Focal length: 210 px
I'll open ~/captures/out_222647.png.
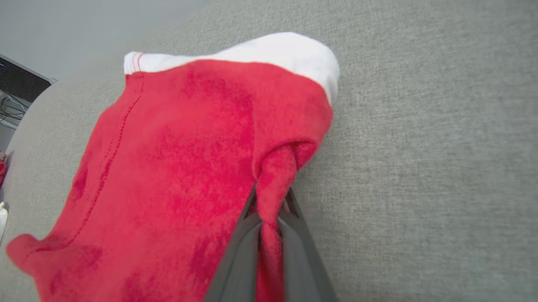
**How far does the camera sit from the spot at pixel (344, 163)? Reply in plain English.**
Approximately 11.0 centimeters.

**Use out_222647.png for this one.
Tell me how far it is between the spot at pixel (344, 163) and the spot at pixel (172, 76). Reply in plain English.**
11.3 centimeters

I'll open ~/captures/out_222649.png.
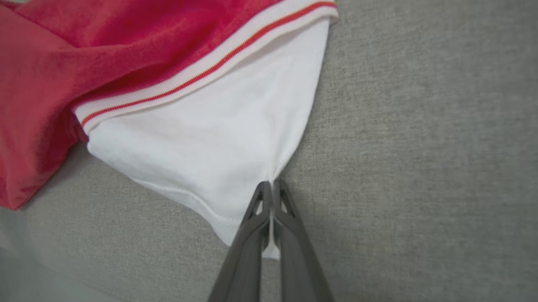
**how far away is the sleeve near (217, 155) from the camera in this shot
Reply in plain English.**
The sleeve near (217, 155) sits about 10.3 centimeters away.

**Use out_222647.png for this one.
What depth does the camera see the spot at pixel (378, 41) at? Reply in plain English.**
Close to 13.3 centimeters.

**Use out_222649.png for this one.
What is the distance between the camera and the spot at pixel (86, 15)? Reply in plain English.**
Approximately 11.8 centimeters.

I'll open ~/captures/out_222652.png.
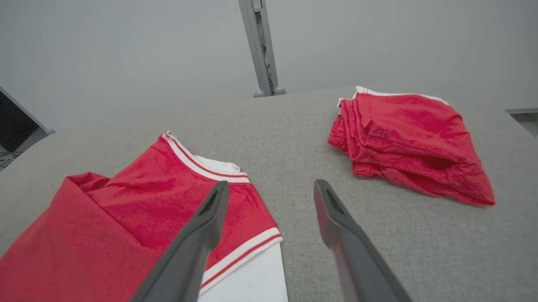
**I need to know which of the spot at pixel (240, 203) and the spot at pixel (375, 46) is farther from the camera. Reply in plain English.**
The spot at pixel (375, 46).

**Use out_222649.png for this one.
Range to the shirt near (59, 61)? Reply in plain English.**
10.5 centimeters or so.

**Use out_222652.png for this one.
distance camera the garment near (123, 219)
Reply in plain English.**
20.6 centimeters, roughly.

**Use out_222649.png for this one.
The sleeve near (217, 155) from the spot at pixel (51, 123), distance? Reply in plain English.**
I get 10.9 centimeters.

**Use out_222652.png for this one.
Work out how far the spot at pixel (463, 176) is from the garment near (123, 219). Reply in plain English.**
roughly 33.5 centimeters

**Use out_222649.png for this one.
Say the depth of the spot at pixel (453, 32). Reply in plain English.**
Close to 8.3 centimeters.

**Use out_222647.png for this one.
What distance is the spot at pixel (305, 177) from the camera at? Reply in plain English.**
About 11.5 centimeters.

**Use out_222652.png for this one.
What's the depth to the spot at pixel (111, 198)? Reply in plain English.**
About 22.2 centimeters from the camera.

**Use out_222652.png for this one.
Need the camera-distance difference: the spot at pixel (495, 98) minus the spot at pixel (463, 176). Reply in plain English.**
The spot at pixel (495, 98) is 15.2 centimeters farther back.

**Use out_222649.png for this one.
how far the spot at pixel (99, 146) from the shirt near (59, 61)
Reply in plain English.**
About 4.6 centimeters apart.

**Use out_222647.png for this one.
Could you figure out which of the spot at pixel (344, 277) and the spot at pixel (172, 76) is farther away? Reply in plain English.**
The spot at pixel (172, 76) sits farther back.

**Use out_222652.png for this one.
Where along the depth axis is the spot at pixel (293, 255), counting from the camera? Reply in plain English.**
Maybe 19.9 centimeters.

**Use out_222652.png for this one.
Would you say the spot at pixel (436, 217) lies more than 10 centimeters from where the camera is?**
Yes.

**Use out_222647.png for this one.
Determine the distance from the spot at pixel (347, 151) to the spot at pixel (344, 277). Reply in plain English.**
6.2 centimeters or so.

